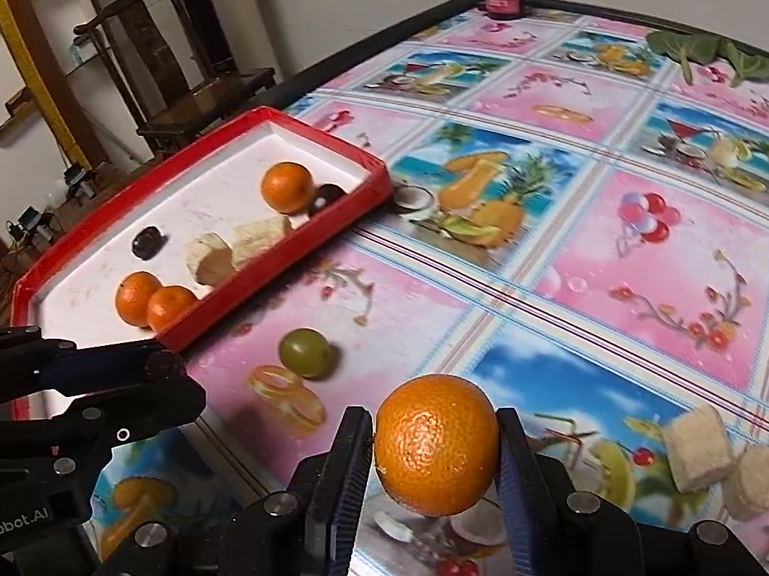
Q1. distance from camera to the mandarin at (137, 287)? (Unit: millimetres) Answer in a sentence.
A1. The distance from the camera to the mandarin at (137, 287) is 232 mm.

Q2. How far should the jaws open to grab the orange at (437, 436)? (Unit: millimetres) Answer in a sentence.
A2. The real-world width of the orange at (437, 436) is close to 31 mm.

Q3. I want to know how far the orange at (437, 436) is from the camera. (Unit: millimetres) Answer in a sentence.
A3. From the viewpoint of this photo, the orange at (437, 436) is 103 mm away.

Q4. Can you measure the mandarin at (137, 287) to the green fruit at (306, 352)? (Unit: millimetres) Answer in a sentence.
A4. The actual distance between the mandarin at (137, 287) and the green fruit at (306, 352) is close to 129 mm.

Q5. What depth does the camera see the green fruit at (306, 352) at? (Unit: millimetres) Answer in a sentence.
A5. From the lens, the green fruit at (306, 352) is about 205 mm away.

